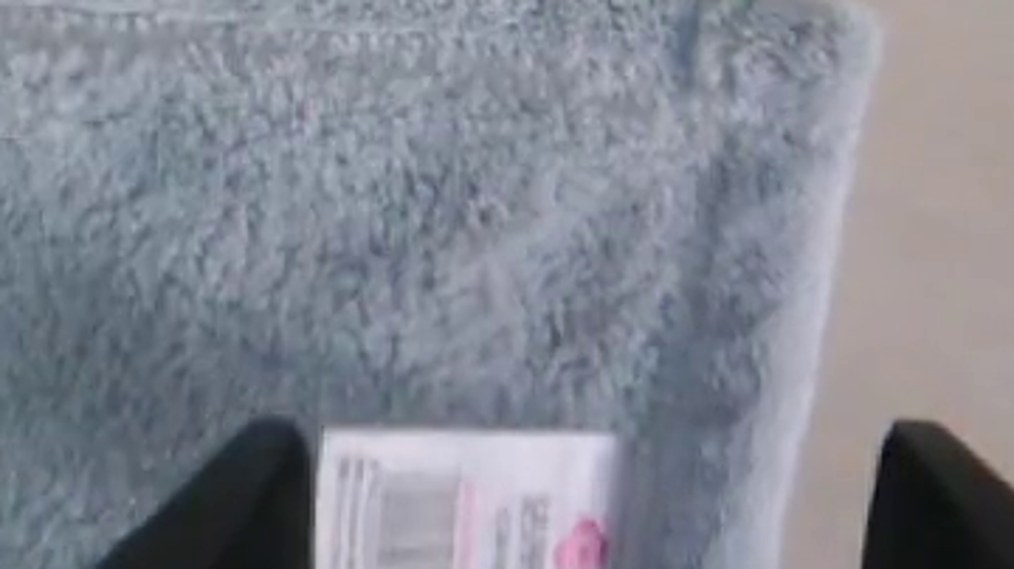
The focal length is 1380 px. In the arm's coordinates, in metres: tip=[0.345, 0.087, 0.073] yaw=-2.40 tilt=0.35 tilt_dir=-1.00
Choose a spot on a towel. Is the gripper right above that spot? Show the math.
Towel: at (80, 238)
Spot straight below the gripper: (558, 379)
Offset right in the picture ≈ -0.062 m
Offset up in the picture ≈ 0.019 m
Picture right, in the arm's axes = (cos(yaw), sin(yaw)) = (cos(-2.40), sin(-2.40)) = (-0.737, -0.675)
Picture up, in the arm's axes = (-sin(yaw), cos(yaw)) = (0.675, -0.737)
Move = offset right × picture right + offset up × picture up = -0.062 × (-0.737, -0.675) + 0.019 × (0.675, -0.737) = (0.059, 0.028) m
Goal = tip + move = (0.345, 0.087) + (0.059, 0.028) = (0.404, 0.115) m
Length of the move = √(0.059² + 0.028²) = 0.065 m
Lined up (within 0.02 m)? 0.065 ≥ 0.02, so no
